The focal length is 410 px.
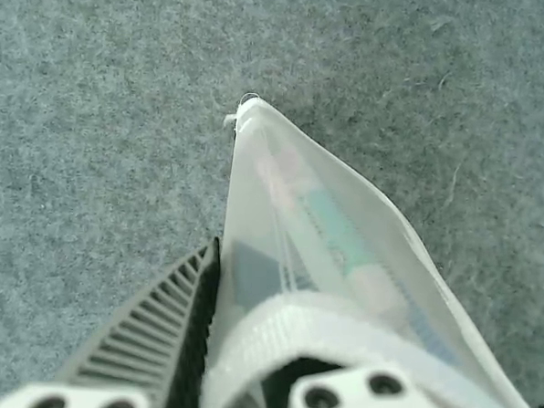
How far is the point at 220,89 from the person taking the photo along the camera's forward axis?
259 mm

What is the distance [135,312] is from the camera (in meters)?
0.095

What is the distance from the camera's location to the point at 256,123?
254mm

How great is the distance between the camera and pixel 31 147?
0.802 ft

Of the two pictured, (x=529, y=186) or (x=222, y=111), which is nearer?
(x=222, y=111)

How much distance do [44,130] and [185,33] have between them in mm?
103

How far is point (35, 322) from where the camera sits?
0.251 metres

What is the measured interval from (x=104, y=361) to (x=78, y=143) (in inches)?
7.78

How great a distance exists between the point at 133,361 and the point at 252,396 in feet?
0.081

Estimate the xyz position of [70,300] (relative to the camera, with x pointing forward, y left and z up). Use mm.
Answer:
(254, 124, -60)

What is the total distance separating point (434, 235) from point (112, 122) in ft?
0.739

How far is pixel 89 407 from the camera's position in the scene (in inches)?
2.66

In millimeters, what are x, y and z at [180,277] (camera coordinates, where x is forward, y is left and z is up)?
(108, 24, -20)

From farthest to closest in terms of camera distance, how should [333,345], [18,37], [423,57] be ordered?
[423,57], [18,37], [333,345]

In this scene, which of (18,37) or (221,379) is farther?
(18,37)

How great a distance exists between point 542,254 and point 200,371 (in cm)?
29.9

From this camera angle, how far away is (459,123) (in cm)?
28.5

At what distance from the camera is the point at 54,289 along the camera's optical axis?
0.252 meters

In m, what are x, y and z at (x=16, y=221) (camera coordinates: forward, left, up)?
(0.246, 0.153, -0.010)

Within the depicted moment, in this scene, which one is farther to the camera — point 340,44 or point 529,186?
point 529,186

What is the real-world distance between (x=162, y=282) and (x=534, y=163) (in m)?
0.290

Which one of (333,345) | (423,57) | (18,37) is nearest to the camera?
(333,345)

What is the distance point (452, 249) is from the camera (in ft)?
0.958
